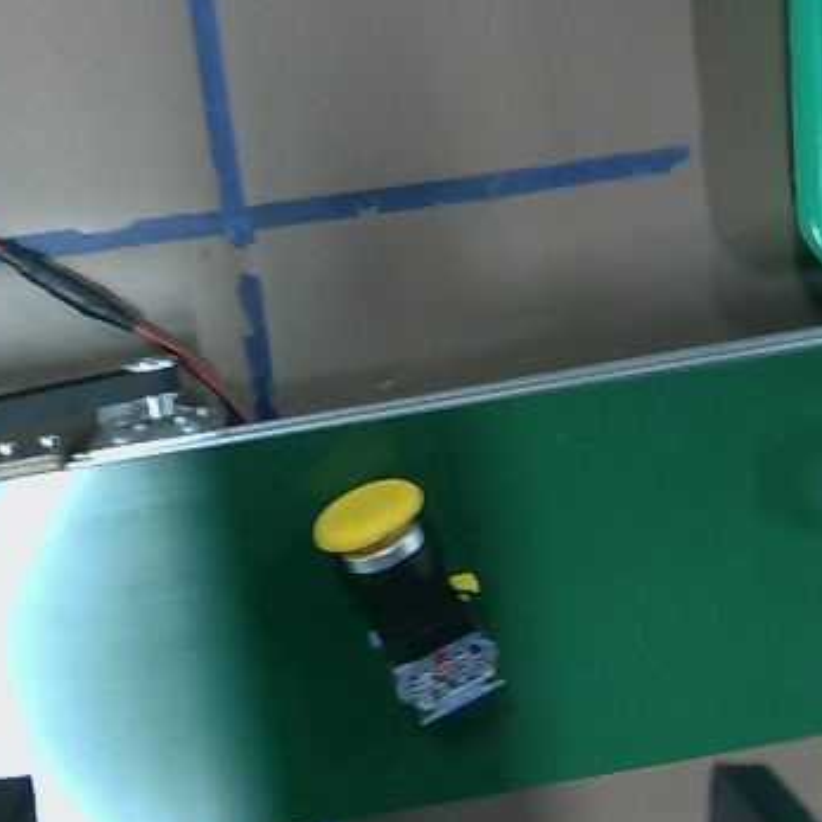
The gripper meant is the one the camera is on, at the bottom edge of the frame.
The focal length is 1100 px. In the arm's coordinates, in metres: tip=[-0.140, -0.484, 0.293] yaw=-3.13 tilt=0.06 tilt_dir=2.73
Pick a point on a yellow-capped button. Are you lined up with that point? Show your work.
Yellow-capped button: at (370, 515)
Going straight down, the gripper lands at: (282, 476)
Error right in the picture ≈ 0.031 m
Error up in the picture ≈ -0.013 m
Picture right, in the arm's axes = (cos(yaw), sin(yaw)) = (cos(-3.13), sin(-3.13)) = (-1.000, -0.012)
Picture up, in the arm's axes = (-sin(yaw), cos(yaw)) = (0.012, -1.000)
Move = error right × picture right + error up × picture up = 0.031 × (-1.000, -0.012) + (-0.013) × (0.012, -1.000) = (-0.031, 0.013) m
New position = tip + move = (-0.140, -0.484) + (-0.031, 0.013) = (-0.171, -0.471) m
Distance to move = √((-0.031)² + 0.013²) = 0.034 m
Lined up (within 0.02 m)? 0.034 ≥ 0.02, so no
